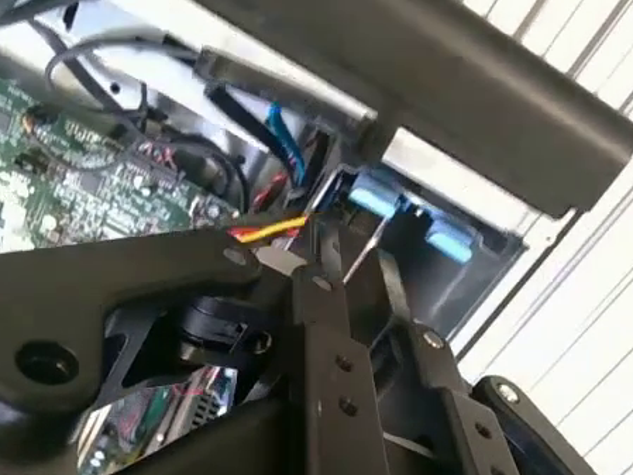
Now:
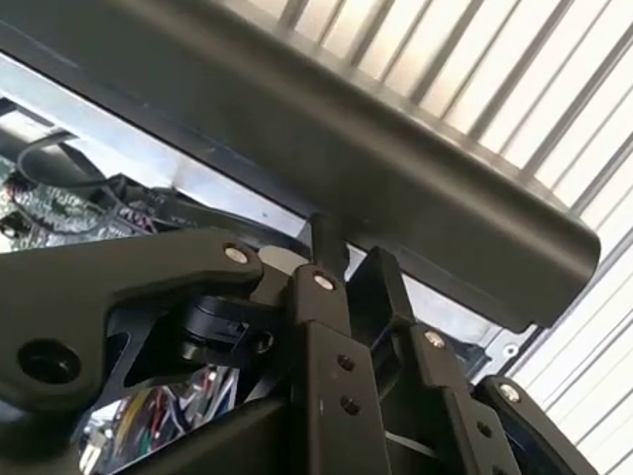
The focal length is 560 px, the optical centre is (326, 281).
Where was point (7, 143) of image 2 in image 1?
[25, 76]
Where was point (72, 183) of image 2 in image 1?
[91, 119]
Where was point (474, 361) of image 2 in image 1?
[509, 256]
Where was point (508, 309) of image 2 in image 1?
[547, 195]
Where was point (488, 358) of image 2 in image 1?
[525, 248]
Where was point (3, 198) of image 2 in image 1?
[21, 132]
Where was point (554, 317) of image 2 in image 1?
[592, 201]
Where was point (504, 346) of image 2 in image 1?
[541, 234]
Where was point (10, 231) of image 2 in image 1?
[28, 167]
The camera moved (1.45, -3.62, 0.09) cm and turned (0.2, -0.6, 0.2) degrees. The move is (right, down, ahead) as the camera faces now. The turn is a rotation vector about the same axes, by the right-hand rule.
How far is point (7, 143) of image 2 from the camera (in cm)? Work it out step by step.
Match in image 1: (25, 76)
Lens distortion: small
Corrected for the turn = (25, 76) rotated by (-0.2, 0.6, -0.2) degrees = (32, 80)
Shift in y = 80 - 143 = -63 px
Pixels from centre = 80 - 281 = -201 px
Depth = (focal length * move down - pixels from centre * move ahead) / shift = (560 * (-3.62) - (-201) * 0.09) / (-63) = (-2027.2 - (-18.09)) / (-63) = -2009.11 / (-63) = 31.9 cm
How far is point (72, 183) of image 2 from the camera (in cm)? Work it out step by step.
Match in image 1: (91, 119)
Lens distortion: small
Corrected for the turn = (91, 119) rotated by (-0.2, 0.6, -0.2) degrees = (98, 123)
Shift in y = 123 - 183 = -60 px
Pixels from centre = 123 - 281 = -158 px
Depth = (focal length * move down - pixels from centre * move ahead) / shift = (560 * (-3.62) - (-158) * 0.09) / (-60) = (-2027.2 - (-14.22)) / (-60) = -2012.98 / (-60) = 33.5 cm
